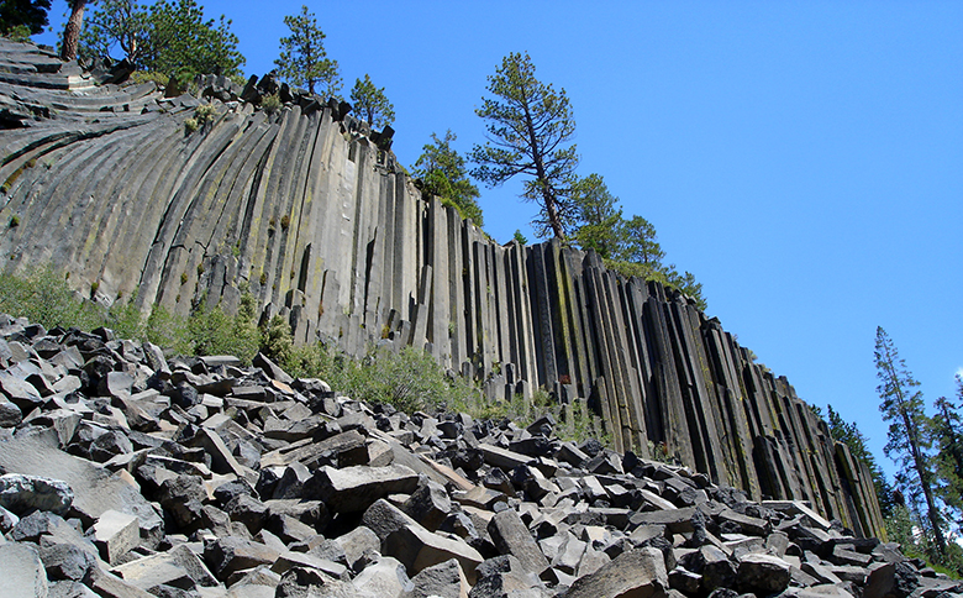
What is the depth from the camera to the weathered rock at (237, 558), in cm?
338.1
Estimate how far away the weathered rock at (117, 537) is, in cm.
327.9
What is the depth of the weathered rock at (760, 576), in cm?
373.2
